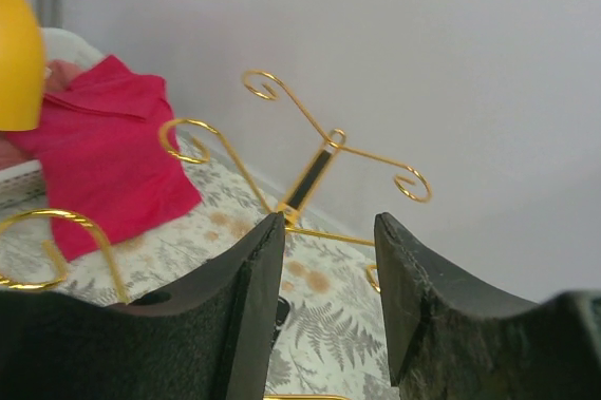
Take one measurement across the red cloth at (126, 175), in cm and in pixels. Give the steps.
Actual span ~ 24.5 cm
Opposite edges: (70, 83), (157, 226)
Apparent span = sqrt((157 - 70)**2 + (226 - 83)**2) = 167 px
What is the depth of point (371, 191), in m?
0.72
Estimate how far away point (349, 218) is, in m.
0.77
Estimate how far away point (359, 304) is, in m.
0.67
